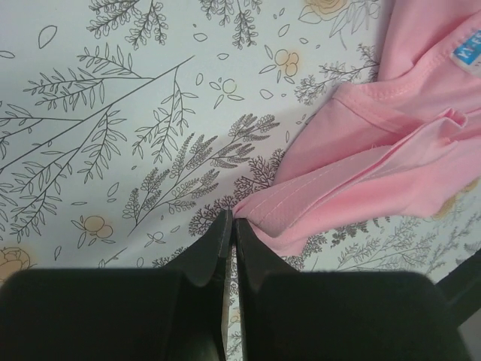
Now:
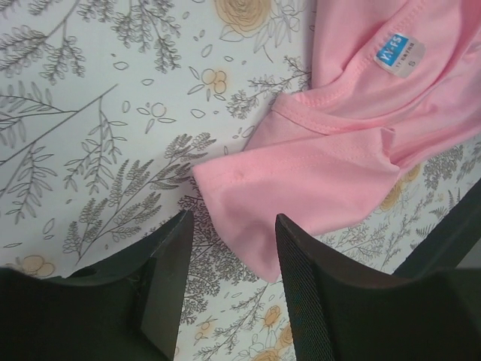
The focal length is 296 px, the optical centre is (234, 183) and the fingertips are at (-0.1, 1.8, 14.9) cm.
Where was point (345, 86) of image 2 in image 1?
[412, 82]
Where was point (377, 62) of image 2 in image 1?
[453, 60]
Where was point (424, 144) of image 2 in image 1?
out of view
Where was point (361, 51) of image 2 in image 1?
[437, 46]
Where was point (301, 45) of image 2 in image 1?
[377, 33]
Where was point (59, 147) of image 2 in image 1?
[133, 112]
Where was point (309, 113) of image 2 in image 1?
[372, 106]
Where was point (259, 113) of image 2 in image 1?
[325, 101]
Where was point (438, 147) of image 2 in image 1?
out of view
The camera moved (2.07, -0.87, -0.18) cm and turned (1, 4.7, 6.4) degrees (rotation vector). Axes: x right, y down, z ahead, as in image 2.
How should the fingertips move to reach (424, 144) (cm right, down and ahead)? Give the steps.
Same point in image 1: out of view, so can't triangulate
Depth ≈ 28.0 cm
Right of the camera ≈ 18.2 cm
Down from the camera ≈ -3.7 cm
Offset = (right, down, depth) - fingertips = (18.2, -3.7, 28.0) - (-0.1, 1.8, 14.9) = (18.3, -5.5, 13.1) cm
Between the fingers? no
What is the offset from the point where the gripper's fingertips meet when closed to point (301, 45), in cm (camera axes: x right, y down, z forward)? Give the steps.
Same point in image 1: (377, 33)
Lens distortion: small
With the camera's turn undone = (377, 33) rotated by (-1, -4.7, -6.4) degrees = (331, 31)
Disparity in x = 331 - 301 = 30 px
Pixels from centre = 331 - 234 = 97 px
Depth = (focal length · move right - pixels from centre · move ahead) / disparity = (296 · 2.07 - 97 · (-0.18)) / 30 = (612.72 - (-17.46)) / 30 = 630.18 / 30 = 21.0 cm
Right of the camera = (x - centre x) · depth / focal length = (301 - 234) · 21.0 / 296 = 4.8 cm
Down from the camera = (y - centre y) · depth / focal length = (45 - 183) · 21.0 / 296 = -9.8 cm
Offset = (right, down, depth) - fingertips = (4.8, -9.8, 21.0) - (-0.1, 1.8, 14.9) = (4.9, -11.6, 6.1) cm
Between the fingers? no
